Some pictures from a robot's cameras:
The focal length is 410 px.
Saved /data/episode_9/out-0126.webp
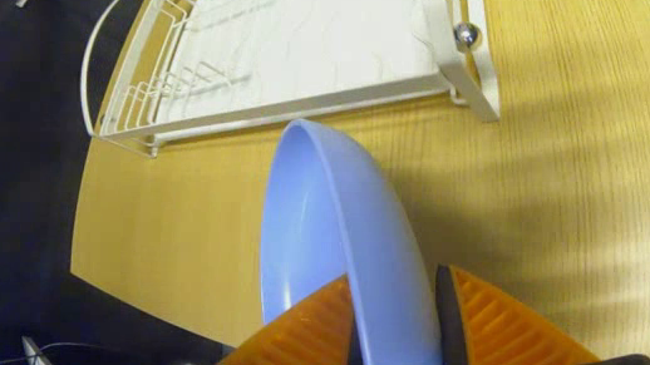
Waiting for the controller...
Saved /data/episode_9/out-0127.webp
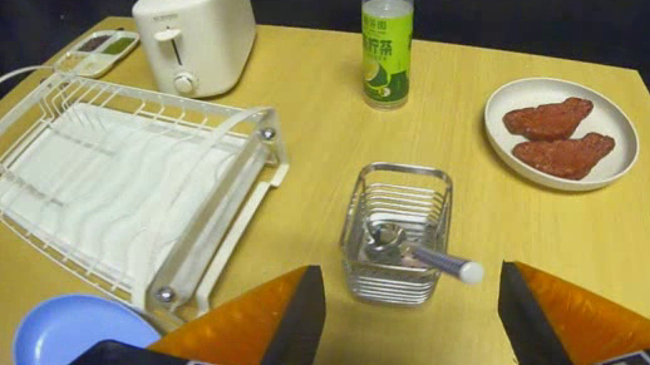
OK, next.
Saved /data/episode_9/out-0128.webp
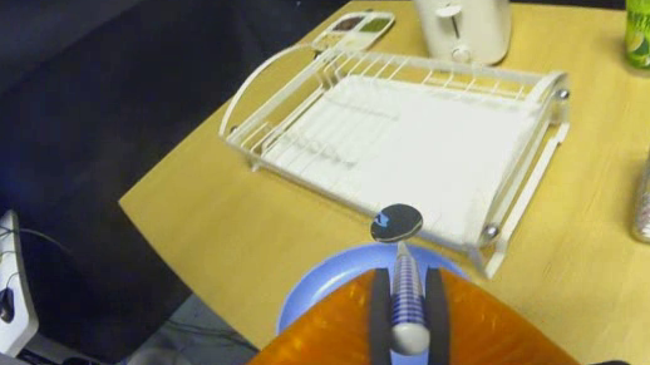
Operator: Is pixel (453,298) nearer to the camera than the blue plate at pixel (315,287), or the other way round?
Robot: pixel (453,298)
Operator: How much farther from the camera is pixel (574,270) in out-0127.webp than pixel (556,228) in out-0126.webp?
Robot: 4.7 inches
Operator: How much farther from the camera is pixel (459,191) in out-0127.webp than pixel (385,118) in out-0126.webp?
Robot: 4.6 inches
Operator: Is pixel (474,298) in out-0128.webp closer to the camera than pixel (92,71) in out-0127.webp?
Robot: yes
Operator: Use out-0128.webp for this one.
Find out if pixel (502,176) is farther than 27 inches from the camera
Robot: no
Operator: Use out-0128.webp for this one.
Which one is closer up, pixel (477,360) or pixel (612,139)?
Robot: pixel (477,360)
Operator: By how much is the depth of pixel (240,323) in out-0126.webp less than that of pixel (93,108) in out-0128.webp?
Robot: 24.2 inches
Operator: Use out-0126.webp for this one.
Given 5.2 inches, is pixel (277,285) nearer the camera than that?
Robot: no
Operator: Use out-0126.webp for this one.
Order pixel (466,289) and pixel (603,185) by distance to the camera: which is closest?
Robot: pixel (466,289)
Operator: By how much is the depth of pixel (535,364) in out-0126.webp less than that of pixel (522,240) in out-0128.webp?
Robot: 11.9 inches
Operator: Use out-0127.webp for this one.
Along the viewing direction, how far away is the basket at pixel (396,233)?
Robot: ~14.5 inches
